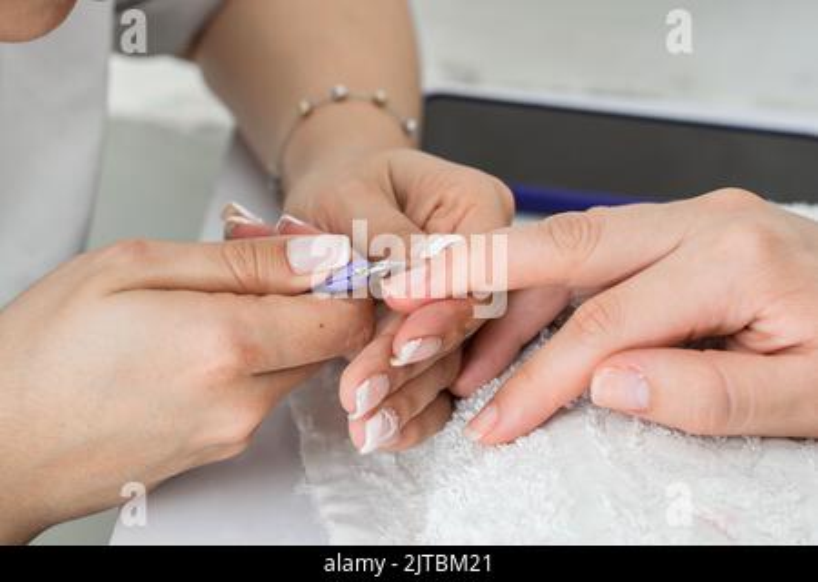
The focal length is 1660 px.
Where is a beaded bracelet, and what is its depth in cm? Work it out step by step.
Pixel: (333, 100)
Opposite edges: (282, 140), (388, 102)
Apparent size = sqrt((388 - 282)**2 + (140 - 102)**2) = 113 px
Actual size ~ 4.3 cm
Distance = focal length * actual size / apparent size = 1660 * 4.3 / 113 = 63.2 cm
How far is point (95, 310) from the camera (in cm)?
48.3
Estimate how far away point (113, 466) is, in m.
0.491
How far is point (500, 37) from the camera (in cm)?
82.2
